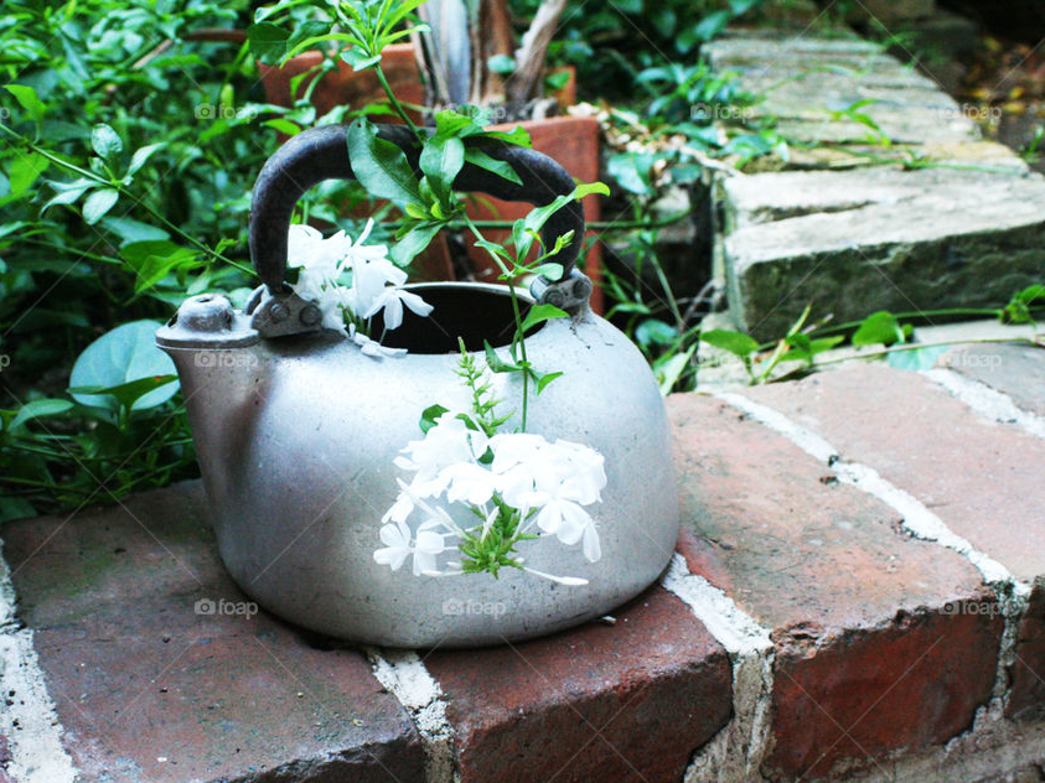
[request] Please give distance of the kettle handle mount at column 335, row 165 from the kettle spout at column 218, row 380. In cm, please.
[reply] Looks like 12 cm.
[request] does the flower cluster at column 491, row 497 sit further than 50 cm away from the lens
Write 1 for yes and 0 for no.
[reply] 1
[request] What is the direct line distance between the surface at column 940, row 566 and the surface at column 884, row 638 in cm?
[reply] roughly 6 cm
